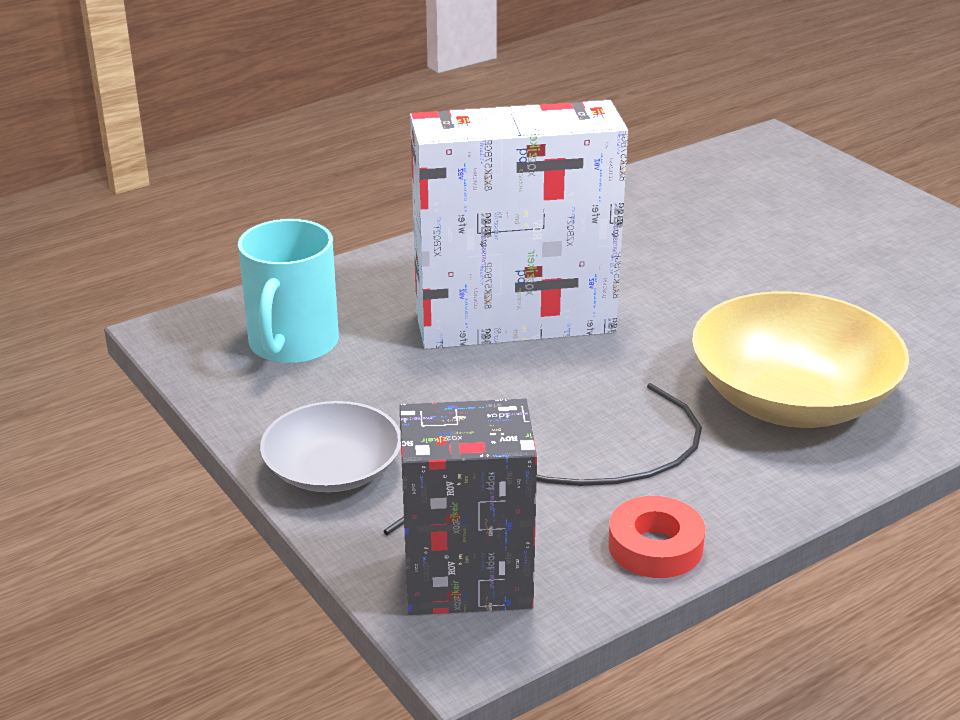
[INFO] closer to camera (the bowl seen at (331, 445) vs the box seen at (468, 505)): the box
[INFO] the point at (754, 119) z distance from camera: 13 feet
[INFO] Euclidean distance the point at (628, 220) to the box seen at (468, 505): 2 feet
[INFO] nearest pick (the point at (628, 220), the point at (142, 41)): the point at (628, 220)
